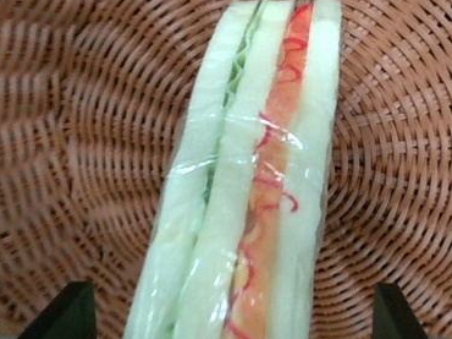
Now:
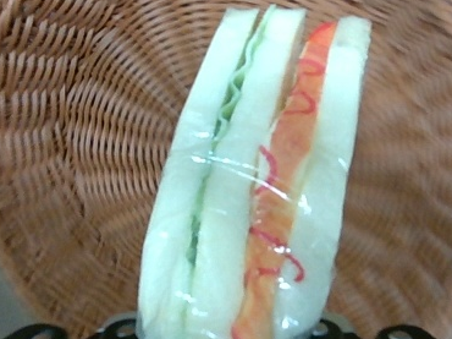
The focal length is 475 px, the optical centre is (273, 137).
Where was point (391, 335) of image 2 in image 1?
on the gripper
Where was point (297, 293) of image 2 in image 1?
moved
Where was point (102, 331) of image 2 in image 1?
on the gripper
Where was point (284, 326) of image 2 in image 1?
moved
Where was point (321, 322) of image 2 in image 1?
on the gripper
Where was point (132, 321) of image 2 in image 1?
on the gripper
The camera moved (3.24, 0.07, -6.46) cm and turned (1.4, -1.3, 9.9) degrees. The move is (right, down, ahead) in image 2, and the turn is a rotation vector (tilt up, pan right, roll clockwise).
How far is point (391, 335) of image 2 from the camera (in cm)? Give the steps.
Same point in image 1: it moves with the camera, so can't triangulate
Depth by eye ~ 11.3 cm
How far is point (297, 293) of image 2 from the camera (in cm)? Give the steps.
Same point in image 1: it moved, so can't triangulate
Depth by eye ~ 11.3 cm
